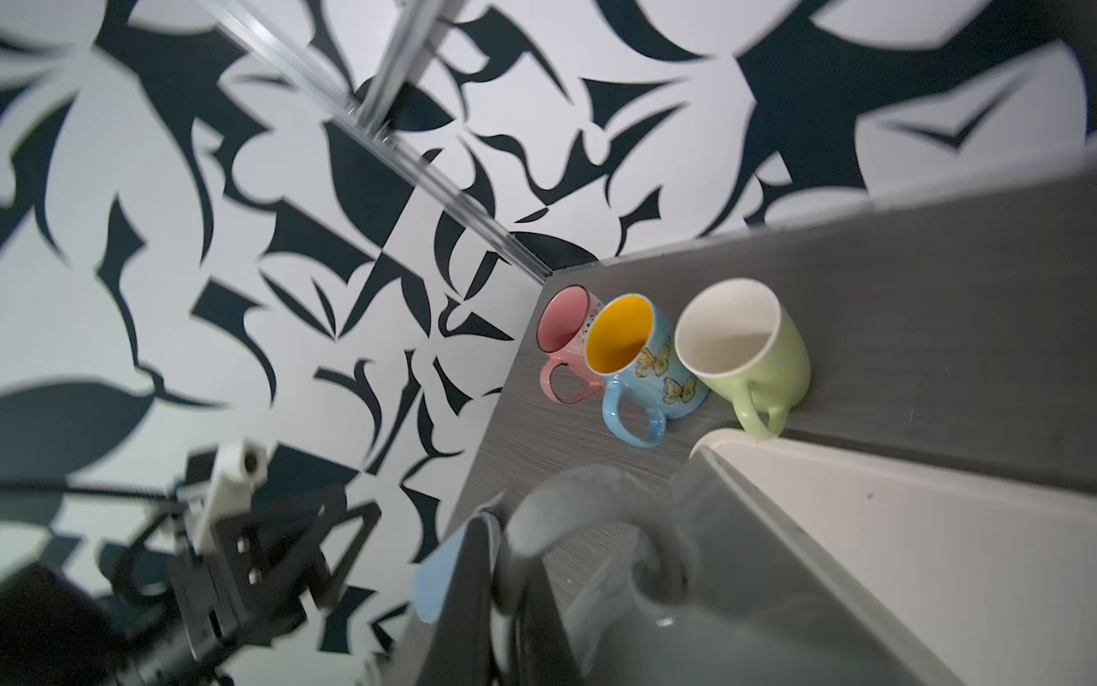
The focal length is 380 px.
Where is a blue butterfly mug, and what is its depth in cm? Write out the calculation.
Position in the image: (660, 389)
Edge pixels: (602, 310), (666, 421)
Apparent size = √((666 - 602)² + (421 - 310)²) = 128 px
Physical size ≈ 12.8 cm
Depth = focal length · physical size / apparent size = 380 · 12.8 / 128 = 38.0 cm
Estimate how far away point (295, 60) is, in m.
0.57
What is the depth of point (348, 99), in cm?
60.4
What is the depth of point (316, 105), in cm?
60.4
